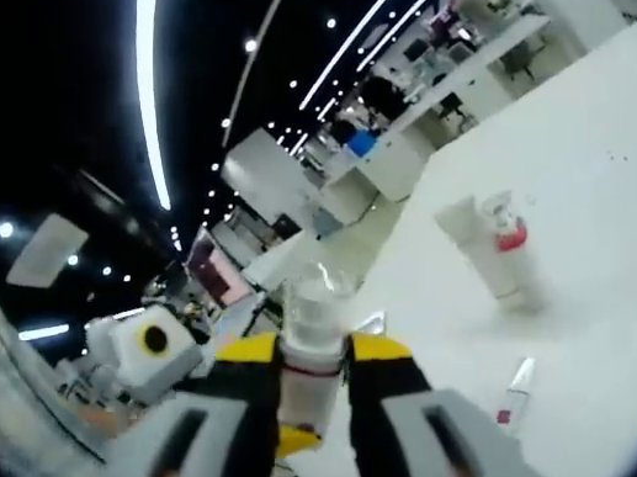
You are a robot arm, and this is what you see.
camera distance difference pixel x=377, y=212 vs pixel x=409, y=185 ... 0.71 m
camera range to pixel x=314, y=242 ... 2.22 m
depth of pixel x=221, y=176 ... 5.08 m
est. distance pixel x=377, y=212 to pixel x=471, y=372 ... 3.31 m
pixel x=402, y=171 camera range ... 2.69 m
